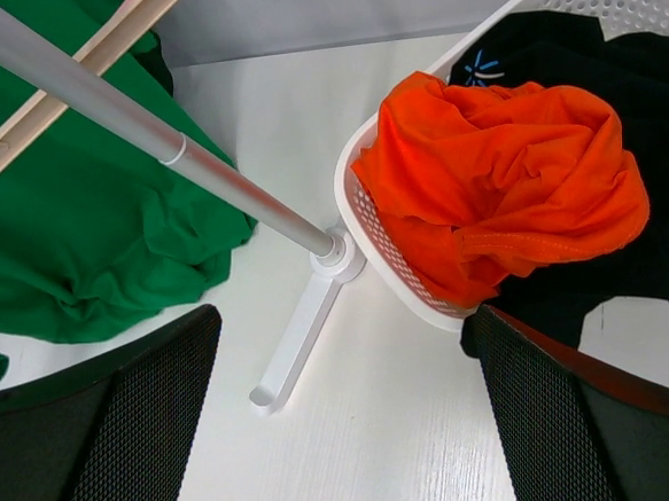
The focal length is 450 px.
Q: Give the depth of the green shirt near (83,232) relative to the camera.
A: It's roughly 57.4 cm from the lens.
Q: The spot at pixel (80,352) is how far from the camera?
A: The camera is 63.4 cm from the spot at pixel (80,352).
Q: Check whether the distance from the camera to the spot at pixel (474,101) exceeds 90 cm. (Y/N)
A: N.
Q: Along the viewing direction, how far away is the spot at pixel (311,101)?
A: Looks like 60.0 cm.
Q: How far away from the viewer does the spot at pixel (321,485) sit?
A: It's about 43.6 cm away.
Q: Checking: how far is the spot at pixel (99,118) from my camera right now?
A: Depth: 25.2 cm.
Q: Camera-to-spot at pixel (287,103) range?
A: 61.7 cm, roughly.
